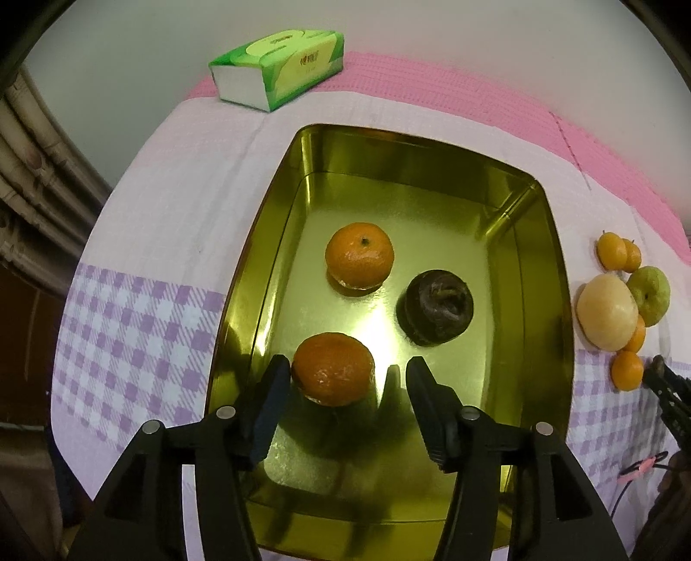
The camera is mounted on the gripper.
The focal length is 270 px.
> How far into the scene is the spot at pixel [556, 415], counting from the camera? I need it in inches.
3.8 in.
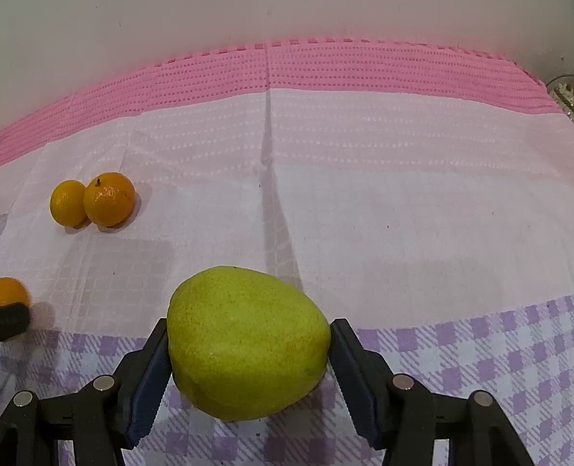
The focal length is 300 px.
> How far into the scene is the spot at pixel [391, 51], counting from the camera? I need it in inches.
13.1 in.
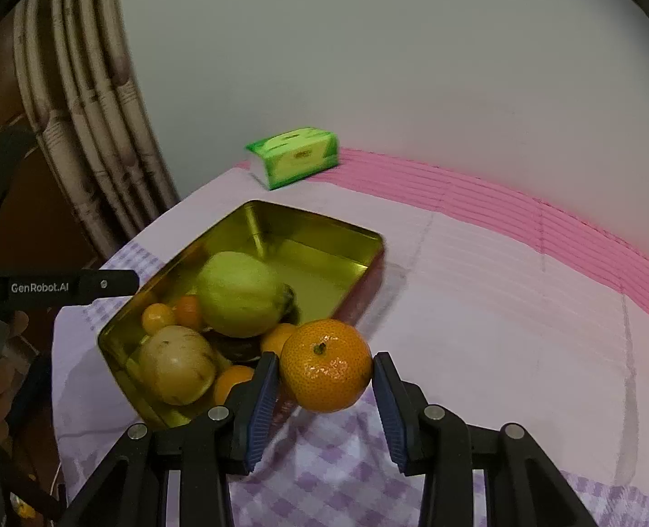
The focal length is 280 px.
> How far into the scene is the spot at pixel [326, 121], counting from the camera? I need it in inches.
19.7 in.
